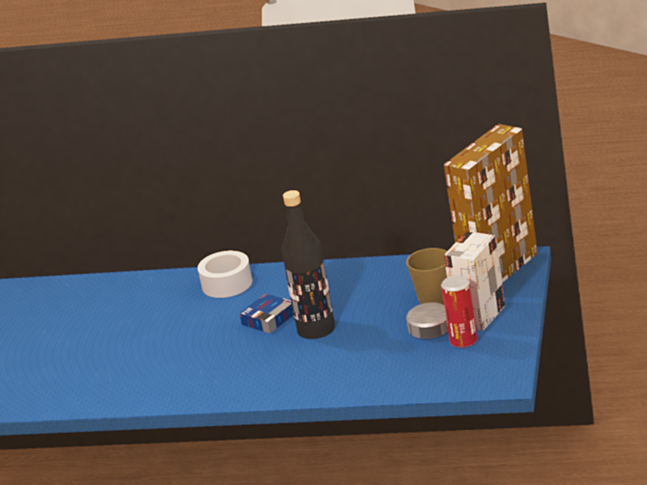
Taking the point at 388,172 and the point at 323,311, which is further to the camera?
the point at 388,172

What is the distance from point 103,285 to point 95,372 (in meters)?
0.337

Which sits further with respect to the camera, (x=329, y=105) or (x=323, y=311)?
(x=329, y=105)

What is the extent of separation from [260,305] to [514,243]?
517 mm

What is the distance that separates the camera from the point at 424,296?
13.614ft

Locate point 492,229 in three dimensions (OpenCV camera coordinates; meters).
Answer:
(0.328, -0.026, 4.137)

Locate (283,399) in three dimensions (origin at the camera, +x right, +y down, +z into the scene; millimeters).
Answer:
(-75, 293, 3963)

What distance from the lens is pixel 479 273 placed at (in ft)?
13.176

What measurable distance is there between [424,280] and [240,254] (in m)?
0.447

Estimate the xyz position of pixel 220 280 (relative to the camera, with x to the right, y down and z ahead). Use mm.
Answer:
(-209, 76, 4307)

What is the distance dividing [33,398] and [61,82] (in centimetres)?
87.3

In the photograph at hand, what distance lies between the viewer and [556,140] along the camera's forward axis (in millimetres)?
4574

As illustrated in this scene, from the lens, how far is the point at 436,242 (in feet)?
15.578

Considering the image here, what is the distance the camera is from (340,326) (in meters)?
4.156

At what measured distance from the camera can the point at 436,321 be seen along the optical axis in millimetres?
4052

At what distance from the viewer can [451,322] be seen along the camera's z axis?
3995mm

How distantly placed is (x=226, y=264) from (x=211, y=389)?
42.8cm

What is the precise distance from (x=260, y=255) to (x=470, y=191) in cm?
89.7

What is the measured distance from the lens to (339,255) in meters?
4.803

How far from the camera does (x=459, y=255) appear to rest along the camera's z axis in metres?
4.007

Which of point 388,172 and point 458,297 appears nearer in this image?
point 458,297
